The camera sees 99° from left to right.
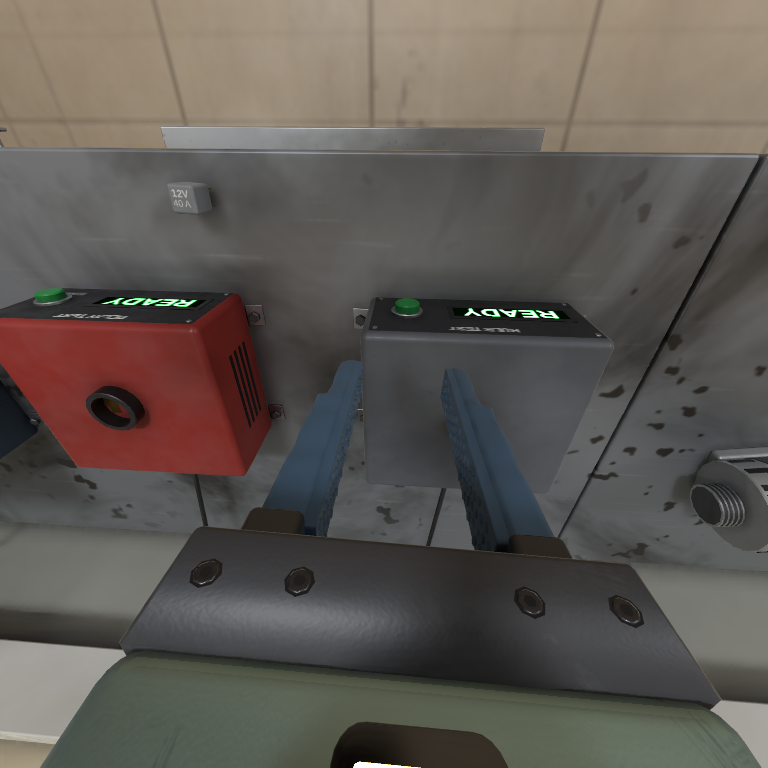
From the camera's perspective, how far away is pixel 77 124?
1067 millimetres

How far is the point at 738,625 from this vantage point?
595 millimetres

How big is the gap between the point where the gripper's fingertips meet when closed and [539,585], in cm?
12.0

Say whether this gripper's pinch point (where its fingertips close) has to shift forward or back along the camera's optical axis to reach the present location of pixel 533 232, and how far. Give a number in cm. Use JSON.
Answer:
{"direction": "forward", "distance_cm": 18.3}

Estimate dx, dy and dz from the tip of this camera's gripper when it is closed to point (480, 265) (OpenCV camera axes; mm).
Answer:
(101, -133, 205)

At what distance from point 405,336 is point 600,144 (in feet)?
3.875

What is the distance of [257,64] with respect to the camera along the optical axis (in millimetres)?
959

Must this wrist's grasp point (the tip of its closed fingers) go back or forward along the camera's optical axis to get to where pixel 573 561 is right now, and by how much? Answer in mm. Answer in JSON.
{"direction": "back", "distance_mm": 109}

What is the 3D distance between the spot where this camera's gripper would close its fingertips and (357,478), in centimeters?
46.0

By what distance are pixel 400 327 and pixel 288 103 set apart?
1100 mm

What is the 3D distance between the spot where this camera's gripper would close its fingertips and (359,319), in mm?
255

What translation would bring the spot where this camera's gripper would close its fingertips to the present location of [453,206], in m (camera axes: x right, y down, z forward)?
(0.063, -0.183, 0.174)

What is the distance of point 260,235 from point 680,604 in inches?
37.48

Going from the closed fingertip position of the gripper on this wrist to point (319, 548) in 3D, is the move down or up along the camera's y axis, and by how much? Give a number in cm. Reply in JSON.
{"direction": "down", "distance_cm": 3.2}

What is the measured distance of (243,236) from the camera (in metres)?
0.372

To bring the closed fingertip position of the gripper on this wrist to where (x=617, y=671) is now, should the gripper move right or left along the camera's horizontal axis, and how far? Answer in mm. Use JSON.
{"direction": "right", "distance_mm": 22}

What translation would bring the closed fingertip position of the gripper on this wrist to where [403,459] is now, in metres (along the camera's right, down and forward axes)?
(0.014, 0.095, 0.232)

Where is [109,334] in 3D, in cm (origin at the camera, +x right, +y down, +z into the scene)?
(-27.5, -5.0, 32.7)

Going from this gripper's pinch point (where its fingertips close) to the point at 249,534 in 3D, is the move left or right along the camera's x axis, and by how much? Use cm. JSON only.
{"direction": "left", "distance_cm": 3.4}

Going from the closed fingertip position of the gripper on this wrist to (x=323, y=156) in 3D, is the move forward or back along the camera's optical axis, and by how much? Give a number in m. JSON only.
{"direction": "forward", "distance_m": 0.157}
